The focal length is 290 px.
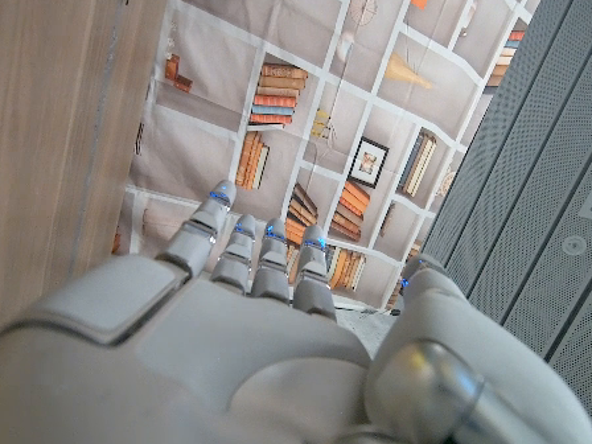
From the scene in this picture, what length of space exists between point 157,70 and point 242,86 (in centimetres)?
17.9

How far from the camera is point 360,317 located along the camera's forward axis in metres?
1.00

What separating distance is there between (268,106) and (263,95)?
0.03 m

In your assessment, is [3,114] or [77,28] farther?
[77,28]

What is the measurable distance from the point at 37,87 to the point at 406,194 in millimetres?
857

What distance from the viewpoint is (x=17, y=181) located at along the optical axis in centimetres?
25.0

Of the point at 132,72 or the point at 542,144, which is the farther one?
the point at 542,144

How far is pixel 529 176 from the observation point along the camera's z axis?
141.1 centimetres

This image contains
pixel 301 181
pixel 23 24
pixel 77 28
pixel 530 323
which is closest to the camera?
pixel 23 24

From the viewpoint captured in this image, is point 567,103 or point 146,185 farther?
point 567,103

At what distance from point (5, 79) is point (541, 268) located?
1655 millimetres

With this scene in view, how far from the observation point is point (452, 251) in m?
1.67

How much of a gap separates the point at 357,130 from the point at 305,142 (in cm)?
14.4

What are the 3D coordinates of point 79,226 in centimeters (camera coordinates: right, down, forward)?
(-32.2, 0.7, 43.1)

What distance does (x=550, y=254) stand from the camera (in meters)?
1.25

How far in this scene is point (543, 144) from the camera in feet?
4.56

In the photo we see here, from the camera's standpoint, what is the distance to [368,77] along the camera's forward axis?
75.2 cm

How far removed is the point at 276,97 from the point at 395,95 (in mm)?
319

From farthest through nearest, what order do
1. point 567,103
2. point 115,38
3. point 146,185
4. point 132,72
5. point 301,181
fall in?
point 567,103 → point 301,181 → point 146,185 → point 132,72 → point 115,38

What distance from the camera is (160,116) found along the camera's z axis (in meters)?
0.66

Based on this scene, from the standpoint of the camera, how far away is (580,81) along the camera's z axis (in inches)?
52.18

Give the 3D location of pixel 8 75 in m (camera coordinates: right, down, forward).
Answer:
(-0.206, -0.097, 0.209)

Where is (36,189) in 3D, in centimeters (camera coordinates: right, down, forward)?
(-25.5, -2.9, 28.4)
